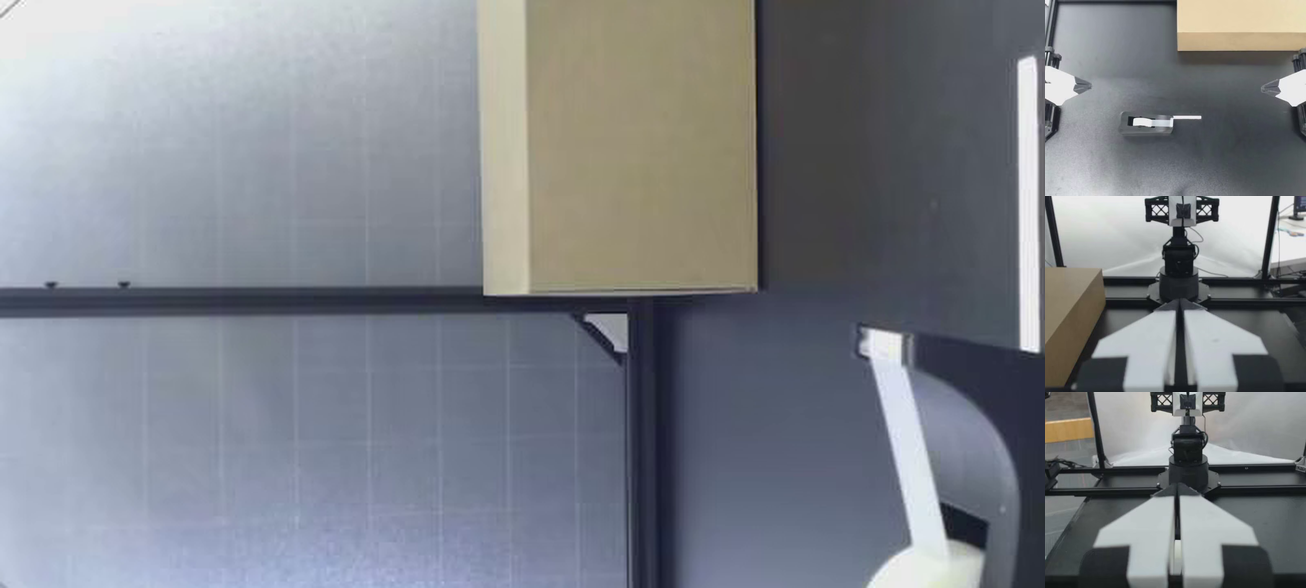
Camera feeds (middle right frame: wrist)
Along the viewing direction, how far away is the box at (1069, 306) in cm? Answer in a sentence. Answer: The distance between the lens and the box at (1069, 306) is 54.6 cm.
For the spot at (1130, 285) and the spot at (1053, 312), which is farther from the camera? Answer in a sentence. Answer: Comparing how far the spot at (1130, 285) and the spot at (1053, 312) are from the camera, the farther is the spot at (1130, 285).
how far away is the box at (1069, 306) from the spot at (1100, 316)
Measure in cm. Answer in a sentence. Answer: The Euclidean distance from the spot at (1100, 316) to the box at (1069, 306) measures 20.0 cm.
What's the spatial distance between the spot at (1053, 312) and the spot at (1244, 240) in cm? Answer in a sentence. Answer: The spot at (1244, 240) lies at a distance from the spot at (1053, 312) of about 71.9 cm.
How much distance separates the camera from the spot at (1148, 292) in cm? Answer in a sentence. Answer: The image puts the spot at (1148, 292) at a depth of 82.7 cm.
For this image, determine the depth of the spot at (1100, 316). Measure in cm. Answer in a sentence. Answer: The spot at (1100, 316) is at a depth of 74.2 cm.
Does the spot at (1134, 254) lie beyond 50 cm of the camera? Yes or no? Answer: Yes
